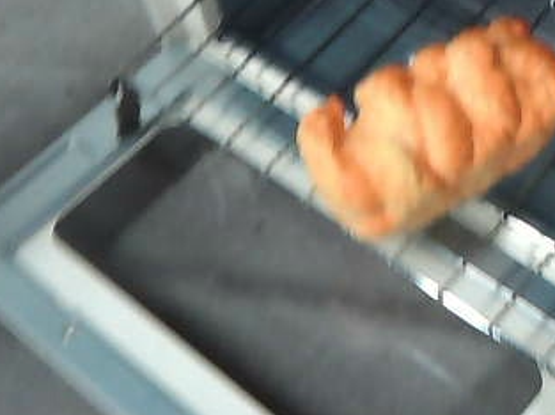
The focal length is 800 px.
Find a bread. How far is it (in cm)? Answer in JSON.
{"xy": [449, 123], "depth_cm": 28.5}
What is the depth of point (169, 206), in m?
0.424
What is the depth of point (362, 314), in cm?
38.8
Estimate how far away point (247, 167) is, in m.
0.431
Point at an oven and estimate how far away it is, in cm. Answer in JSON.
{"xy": [378, 407], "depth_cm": 36.8}
